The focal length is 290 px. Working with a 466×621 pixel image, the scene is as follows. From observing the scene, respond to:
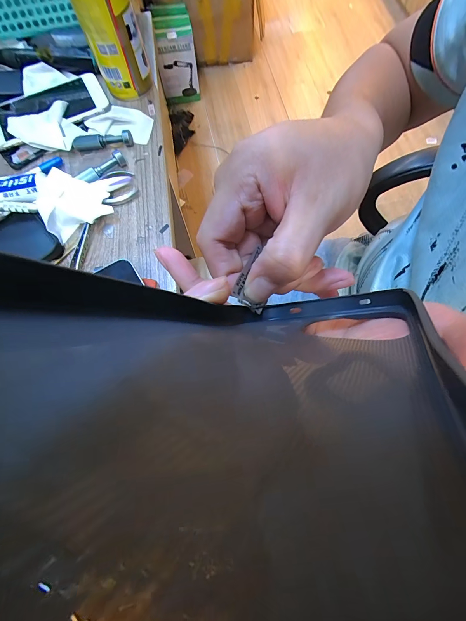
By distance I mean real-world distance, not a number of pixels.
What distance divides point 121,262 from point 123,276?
0.057ft

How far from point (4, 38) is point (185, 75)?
1.149 m

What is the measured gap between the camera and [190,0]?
1.270 meters

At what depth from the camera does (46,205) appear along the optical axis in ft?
1.055

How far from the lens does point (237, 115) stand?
1.418 m

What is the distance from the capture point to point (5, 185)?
0.325m

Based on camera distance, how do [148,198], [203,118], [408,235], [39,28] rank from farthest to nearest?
[203,118] → [39,28] → [148,198] → [408,235]

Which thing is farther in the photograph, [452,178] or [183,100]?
[183,100]

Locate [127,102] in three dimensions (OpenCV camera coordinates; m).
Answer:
(-0.148, -0.291, 0.400)

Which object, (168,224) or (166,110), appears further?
(166,110)

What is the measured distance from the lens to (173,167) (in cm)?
126.8

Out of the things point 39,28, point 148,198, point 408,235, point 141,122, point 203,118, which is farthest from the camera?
point 203,118

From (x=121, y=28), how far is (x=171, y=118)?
1126mm

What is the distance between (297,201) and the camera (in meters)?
0.148

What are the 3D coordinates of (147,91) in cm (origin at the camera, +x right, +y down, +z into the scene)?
(-12.0, -30.8, 40.2)

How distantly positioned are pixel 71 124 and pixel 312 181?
15.13 inches

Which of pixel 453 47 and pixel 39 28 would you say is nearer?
pixel 453 47

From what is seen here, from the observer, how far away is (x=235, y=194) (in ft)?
0.496

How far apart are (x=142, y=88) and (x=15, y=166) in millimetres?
200

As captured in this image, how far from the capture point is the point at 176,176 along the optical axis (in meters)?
1.276

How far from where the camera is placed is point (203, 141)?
4.444 feet

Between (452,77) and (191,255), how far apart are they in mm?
927

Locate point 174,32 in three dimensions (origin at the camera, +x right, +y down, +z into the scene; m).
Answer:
(-0.245, -1.164, 1.199)
